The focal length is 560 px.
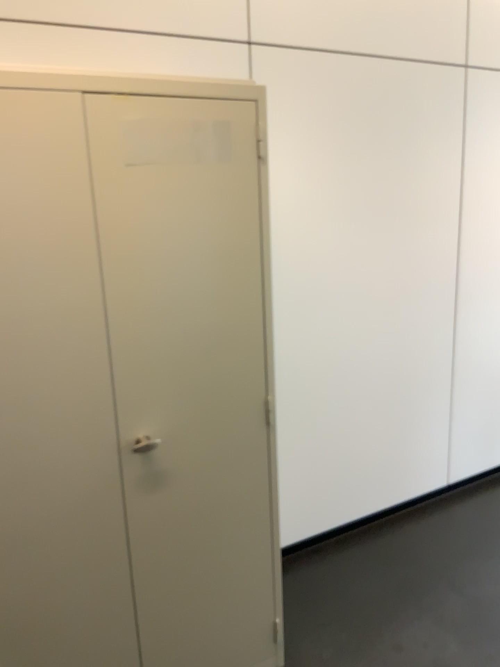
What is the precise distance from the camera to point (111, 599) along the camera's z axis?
5.27 feet

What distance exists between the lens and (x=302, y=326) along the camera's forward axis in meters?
2.36

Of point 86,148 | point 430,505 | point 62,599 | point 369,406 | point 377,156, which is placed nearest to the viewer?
point 86,148

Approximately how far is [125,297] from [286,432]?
3.95 ft

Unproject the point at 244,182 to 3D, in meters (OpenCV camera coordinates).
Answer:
(-0.01, -0.40, 1.57)

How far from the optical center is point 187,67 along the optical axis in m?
1.92

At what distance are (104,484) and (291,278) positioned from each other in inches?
44.9

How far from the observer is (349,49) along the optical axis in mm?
2246

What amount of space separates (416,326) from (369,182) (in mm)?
739

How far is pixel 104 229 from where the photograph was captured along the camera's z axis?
1403 millimetres

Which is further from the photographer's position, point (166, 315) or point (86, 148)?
point (166, 315)

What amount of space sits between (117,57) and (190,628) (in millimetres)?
1811

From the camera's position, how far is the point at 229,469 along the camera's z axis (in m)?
1.72

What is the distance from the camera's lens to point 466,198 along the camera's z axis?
8.87 ft

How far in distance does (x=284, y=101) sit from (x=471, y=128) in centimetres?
104

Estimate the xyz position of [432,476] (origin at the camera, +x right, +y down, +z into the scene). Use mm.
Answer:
(965, 793, 2969)

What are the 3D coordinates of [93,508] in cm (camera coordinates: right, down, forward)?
(-42, 49, 152)

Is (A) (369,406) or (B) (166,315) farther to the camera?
(A) (369,406)

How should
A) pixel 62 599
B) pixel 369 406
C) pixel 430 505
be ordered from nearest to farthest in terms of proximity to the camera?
pixel 62 599 < pixel 369 406 < pixel 430 505

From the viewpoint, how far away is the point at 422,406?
282 cm

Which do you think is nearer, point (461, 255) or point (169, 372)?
point (169, 372)

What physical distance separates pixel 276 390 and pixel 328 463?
0.50 metres

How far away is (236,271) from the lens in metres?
1.61
